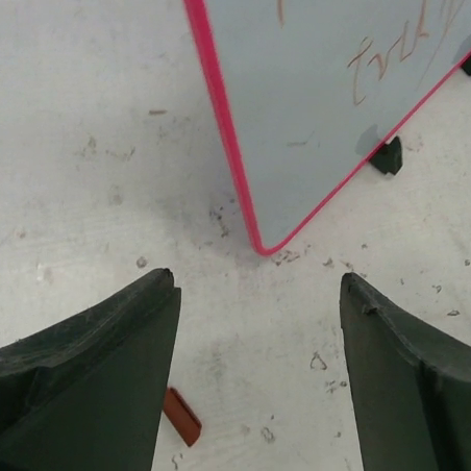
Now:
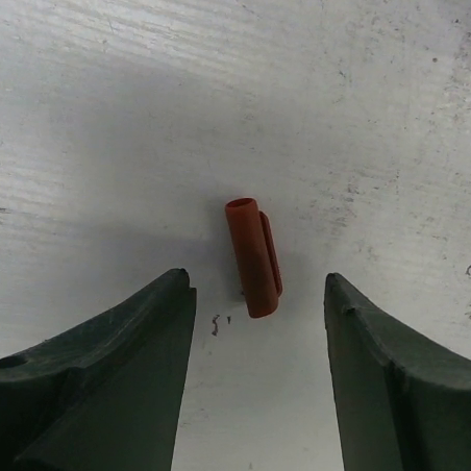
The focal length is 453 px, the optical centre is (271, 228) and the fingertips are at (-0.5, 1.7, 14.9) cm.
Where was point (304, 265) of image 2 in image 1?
[209, 407]
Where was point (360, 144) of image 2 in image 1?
[208, 330]
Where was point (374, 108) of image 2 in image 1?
[207, 310]
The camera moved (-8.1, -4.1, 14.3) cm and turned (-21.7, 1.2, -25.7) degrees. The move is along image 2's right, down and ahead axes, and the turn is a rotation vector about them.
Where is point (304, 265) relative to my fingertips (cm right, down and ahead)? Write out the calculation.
In image 1: (209, 407)
Lens distortion: small
With the camera's turn undone = (209, 407) rotated by (21.7, -1.2, 25.7) degrees = (173, 189)
Disparity in x = 173 - 304 = -131 px
Pixels from centre = 173 - 271 = -98 px
Depth = (focal length * move right - pixels from centre * move ahead) / disparity = (453 * (-8.1) - (-98) * 14.3) / (-131) = (-3669.3 - (-1401.4)) / (-131) = -2267.9 / (-131) = 17.3 cm
Right of the camera = (x - centre x) * depth / focal length = (304 - 271) * 17.3 / 453 = 1.3 cm
Down from the camera = (y - centre y) * depth / focal length = (265 - 228) * 17.3 / 453 = 1.4 cm
From the fingertips = (right, down, depth) - fingertips = (1.3, 1.4, 17.3) - (-0.5, 1.7, 14.9) = (1.8, -0.3, 2.4) cm
Between the fingers? no
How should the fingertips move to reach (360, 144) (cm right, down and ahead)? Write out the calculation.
In image 1: (208, 330)
Lens distortion: small
With the camera's turn undone = (208, 330) rotated by (21.7, -1.2, 25.7) degrees = (199, 122)
Disparity in x = 199 - 360 = -161 px
Pixels from centre = 199 - 271 = -72 px
Depth = (focal length * move right - pixels from centre * move ahead) / disparity = (453 * (-8.1) - (-72) * 14.3) / (-161) = (-3669.3 - (-1029.6)) / (-161) = -2639.7 / (-161) = 16.4 cm
Right of the camera = (x - centre x) * depth / focal length = (360 - 271) * 16.4 / 453 = 3.2 cm
Down from the camera = (y - centre y) * depth / focal length = (144 - 228) * 16.4 / 453 = -3.0 cm
From the fingertips = (right, down, depth) - fingertips = (3.2, -3.0, 16.4) - (-0.5, 1.7, 14.9) = (3.7, -4.7, 1.5) cm
Between the fingers? no
